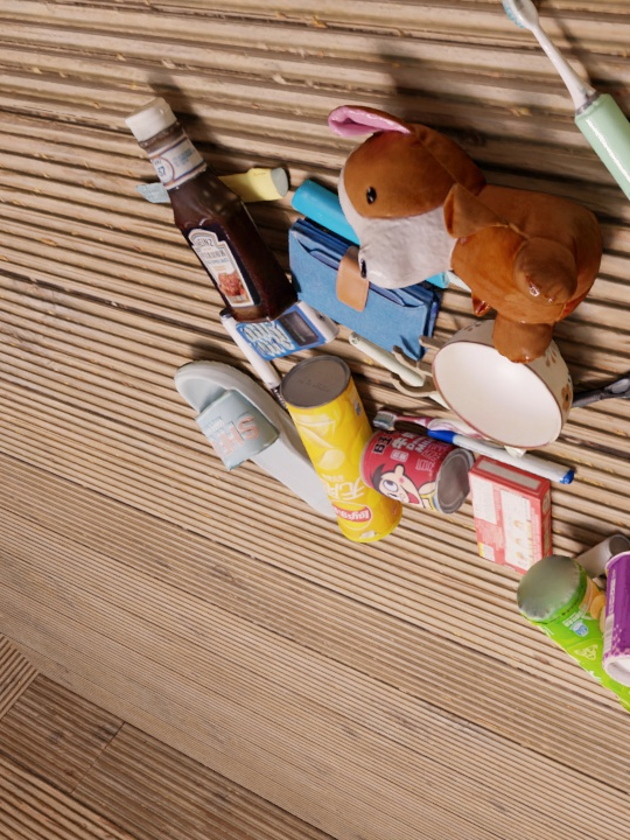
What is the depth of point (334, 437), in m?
1.040
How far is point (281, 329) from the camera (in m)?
0.989
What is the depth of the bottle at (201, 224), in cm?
88.4
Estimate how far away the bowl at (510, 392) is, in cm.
83.4
